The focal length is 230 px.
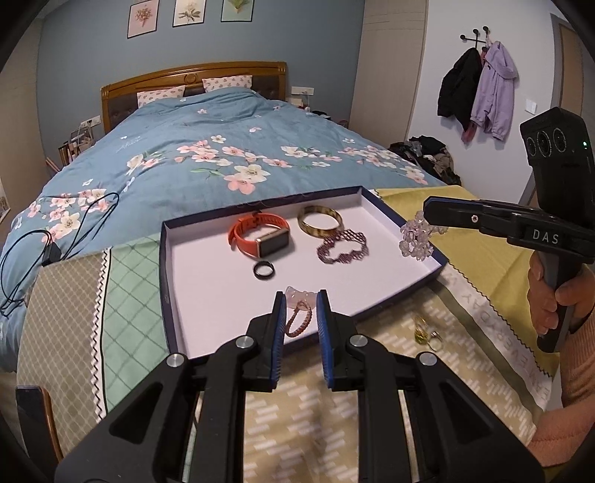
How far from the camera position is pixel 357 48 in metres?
1.890

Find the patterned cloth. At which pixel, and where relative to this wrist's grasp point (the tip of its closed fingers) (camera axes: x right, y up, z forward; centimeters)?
(298, 409), offset (-0.1, -9.4, 0.8)

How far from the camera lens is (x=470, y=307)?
21.9 centimetres

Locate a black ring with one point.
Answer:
(265, 269)

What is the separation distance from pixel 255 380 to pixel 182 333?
14.6 centimetres

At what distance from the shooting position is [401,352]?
0.180 meters

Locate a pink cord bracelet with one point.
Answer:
(298,319)

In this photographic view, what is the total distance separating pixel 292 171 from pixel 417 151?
135.3 centimetres

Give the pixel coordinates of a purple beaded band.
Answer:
(342, 247)

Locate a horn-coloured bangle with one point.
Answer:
(320, 221)

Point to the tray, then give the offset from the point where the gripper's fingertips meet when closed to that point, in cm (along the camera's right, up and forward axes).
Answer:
[171,297], offset (-12.3, -2.1, 5.9)

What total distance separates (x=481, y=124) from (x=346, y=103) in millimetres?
1718

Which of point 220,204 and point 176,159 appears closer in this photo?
point 220,204

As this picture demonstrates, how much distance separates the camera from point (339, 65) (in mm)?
2006

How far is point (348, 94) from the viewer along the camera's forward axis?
228.9cm

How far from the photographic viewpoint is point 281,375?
160 mm

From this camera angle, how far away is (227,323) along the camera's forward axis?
0.189 metres

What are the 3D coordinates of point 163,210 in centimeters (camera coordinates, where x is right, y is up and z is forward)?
(-28.1, 6.0, 40.7)

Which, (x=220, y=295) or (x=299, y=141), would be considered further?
(x=299, y=141)

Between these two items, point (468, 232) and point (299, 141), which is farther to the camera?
point (299, 141)

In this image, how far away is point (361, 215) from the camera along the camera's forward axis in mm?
347

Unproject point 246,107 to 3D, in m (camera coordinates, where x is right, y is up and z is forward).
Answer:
(-0.395, 0.981, 1.462)

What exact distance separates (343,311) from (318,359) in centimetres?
5.7
